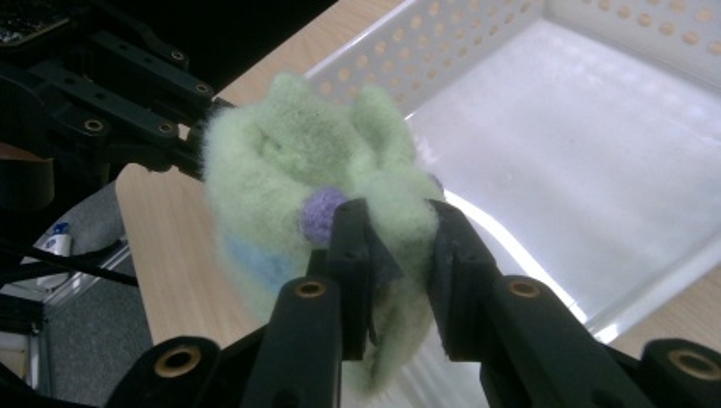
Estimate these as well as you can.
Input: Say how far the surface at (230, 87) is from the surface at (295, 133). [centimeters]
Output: 34.6 cm
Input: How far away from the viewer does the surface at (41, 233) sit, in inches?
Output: 52.6 in
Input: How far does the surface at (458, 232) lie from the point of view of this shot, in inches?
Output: 3.3 in
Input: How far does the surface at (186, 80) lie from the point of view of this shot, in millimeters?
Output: 163 mm
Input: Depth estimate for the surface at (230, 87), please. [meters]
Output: 0.409 m
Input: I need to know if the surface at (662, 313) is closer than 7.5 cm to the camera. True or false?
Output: False
